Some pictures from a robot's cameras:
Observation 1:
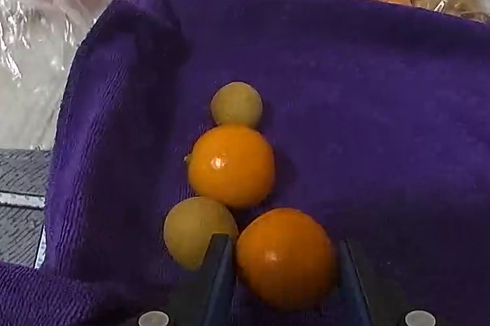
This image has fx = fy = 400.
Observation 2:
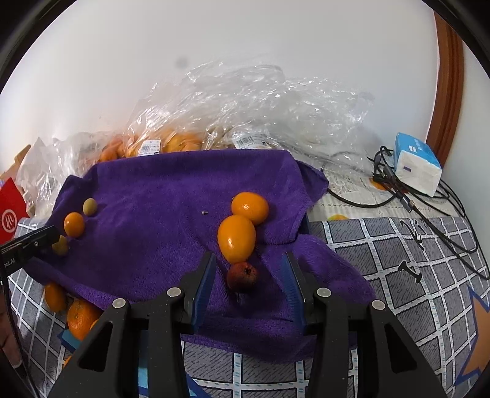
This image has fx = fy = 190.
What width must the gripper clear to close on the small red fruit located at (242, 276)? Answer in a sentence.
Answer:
I'd estimate 23mm.
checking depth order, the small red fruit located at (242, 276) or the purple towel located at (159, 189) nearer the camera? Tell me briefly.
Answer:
the small red fruit
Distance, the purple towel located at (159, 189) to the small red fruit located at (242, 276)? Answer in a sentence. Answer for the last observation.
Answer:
It's about 174mm.
